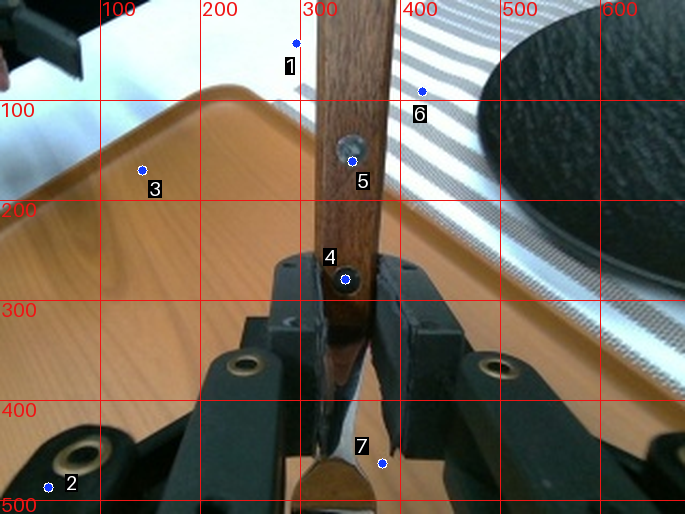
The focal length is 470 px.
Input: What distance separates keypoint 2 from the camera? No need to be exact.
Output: 0.05 m
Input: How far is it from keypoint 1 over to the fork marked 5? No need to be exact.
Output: 0.32 m
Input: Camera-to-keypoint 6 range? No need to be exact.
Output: 0.31 m
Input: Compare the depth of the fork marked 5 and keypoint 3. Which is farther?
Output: keypoint 3
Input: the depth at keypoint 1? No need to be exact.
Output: 0.37 m
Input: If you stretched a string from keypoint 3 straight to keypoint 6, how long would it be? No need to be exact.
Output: 0.19 m
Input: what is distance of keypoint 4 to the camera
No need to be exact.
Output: 0.09 m
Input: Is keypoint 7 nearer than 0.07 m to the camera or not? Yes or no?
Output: no
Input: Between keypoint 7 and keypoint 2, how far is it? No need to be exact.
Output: 0.15 m
